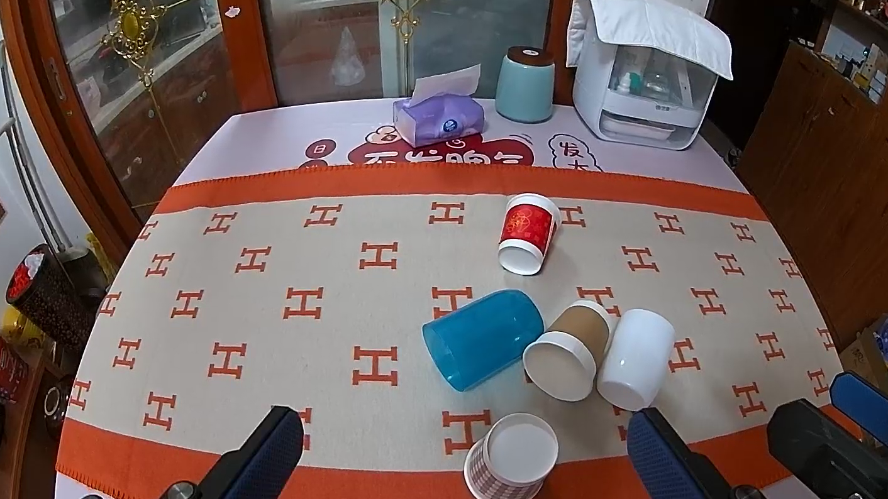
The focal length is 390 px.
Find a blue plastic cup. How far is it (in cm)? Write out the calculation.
Pixel: (483, 339)
Opposite edges: (469, 302), (502, 370)
Apparent size = sqrt((502 - 469)^2 + (370 - 302)^2) = 76 px
Real size: about 7.0 cm
Distance from the camera = focal length * real size / apparent size = 390 * 7.0 / 76 = 35.9 cm
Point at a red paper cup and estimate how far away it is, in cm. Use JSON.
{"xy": [527, 242], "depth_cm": 41.4}
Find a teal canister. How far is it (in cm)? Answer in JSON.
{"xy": [526, 83], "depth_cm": 61.2}
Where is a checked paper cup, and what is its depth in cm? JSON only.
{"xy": [511, 468], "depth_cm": 24.8}
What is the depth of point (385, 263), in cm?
45.5
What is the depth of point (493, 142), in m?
0.627
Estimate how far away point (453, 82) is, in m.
0.554
